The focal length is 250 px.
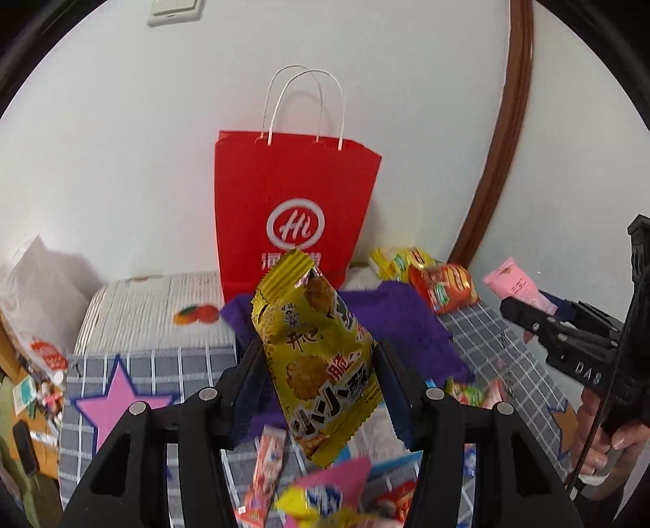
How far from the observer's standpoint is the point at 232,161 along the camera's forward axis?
258 mm

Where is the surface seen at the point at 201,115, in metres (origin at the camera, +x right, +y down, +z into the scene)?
(-0.186, -0.259, 0.289)

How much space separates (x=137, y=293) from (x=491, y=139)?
3.103ft

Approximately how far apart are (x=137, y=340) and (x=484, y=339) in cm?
64.8

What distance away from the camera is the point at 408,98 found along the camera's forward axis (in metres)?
0.37

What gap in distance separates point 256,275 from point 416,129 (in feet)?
1.44

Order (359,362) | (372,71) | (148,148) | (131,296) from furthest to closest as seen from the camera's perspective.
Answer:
(131,296) → (372,71) → (148,148) → (359,362)

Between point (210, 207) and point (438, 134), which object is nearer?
point (210, 207)

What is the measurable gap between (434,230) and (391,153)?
0.952 feet

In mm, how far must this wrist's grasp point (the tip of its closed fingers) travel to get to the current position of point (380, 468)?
173

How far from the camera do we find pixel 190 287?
1.406 ft

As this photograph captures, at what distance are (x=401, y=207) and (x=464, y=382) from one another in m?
0.41

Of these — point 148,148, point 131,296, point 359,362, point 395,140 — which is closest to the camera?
point 359,362

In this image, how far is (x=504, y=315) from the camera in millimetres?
152

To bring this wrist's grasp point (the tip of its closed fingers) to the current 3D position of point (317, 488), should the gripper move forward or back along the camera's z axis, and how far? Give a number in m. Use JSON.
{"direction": "forward", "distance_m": 0.034}

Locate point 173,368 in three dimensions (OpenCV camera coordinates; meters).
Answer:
(-0.206, 0.120, 0.288)

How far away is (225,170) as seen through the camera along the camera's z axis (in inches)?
10.35

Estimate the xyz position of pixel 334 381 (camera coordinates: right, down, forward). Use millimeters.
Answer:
(5, 41, 97)

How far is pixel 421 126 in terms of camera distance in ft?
1.40

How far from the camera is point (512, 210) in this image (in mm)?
537

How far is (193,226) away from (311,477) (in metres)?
0.43

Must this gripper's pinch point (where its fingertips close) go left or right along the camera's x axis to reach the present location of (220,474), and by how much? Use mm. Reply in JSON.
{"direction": "left", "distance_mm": 25}

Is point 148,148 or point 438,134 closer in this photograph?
point 148,148

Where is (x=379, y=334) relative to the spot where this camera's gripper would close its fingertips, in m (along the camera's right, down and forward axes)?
(0.098, 0.054, 0.276)

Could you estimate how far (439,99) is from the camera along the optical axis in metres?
0.39

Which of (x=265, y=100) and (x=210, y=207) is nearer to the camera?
(x=265, y=100)

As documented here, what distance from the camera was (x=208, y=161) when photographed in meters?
0.34
